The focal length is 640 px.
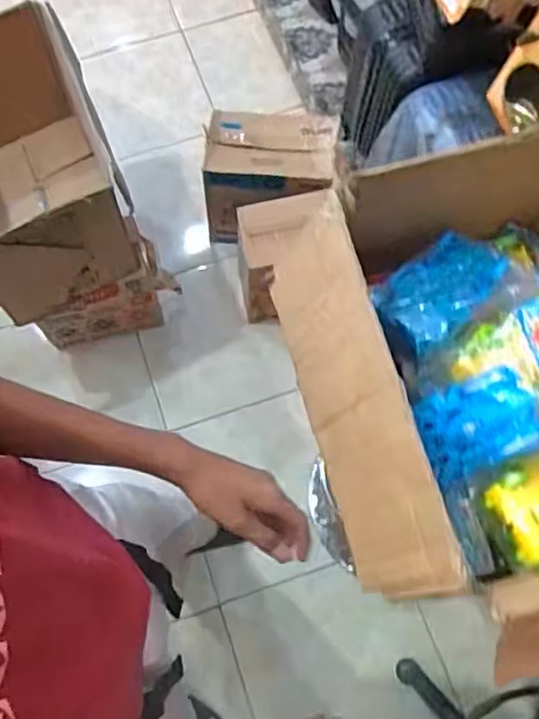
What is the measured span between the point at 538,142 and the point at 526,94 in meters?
0.23

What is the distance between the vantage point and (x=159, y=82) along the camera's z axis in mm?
1794

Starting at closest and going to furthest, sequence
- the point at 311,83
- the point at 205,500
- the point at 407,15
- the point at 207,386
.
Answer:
the point at 205,500 < the point at 407,15 < the point at 207,386 < the point at 311,83

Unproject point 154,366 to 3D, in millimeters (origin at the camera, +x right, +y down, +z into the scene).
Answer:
(-290, 16, 1591)

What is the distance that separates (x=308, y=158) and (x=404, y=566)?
3.433 ft

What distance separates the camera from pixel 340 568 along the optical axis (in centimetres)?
135.3

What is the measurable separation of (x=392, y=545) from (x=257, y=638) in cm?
89.4

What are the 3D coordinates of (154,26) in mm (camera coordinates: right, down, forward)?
(-352, -1010, 1925)

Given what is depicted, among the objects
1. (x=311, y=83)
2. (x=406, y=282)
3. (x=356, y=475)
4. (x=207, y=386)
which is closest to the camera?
(x=356, y=475)

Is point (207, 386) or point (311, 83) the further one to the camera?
point (311, 83)

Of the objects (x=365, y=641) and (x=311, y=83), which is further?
(x=311, y=83)

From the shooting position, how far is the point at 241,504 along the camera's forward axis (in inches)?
22.07

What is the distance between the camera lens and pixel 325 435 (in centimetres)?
66.3

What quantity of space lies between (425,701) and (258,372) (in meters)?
0.76

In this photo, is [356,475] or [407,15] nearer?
[356,475]

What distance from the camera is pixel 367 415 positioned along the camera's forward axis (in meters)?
0.62

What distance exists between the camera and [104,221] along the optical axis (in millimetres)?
1110

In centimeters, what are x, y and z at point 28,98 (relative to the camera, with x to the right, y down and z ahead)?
(-50.2, -54.3, 130.0)

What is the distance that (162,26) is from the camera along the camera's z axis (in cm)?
190.4

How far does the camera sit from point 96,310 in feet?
4.56

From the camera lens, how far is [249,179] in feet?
4.71

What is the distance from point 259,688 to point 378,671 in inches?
9.87

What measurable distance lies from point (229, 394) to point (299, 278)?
33.57 inches
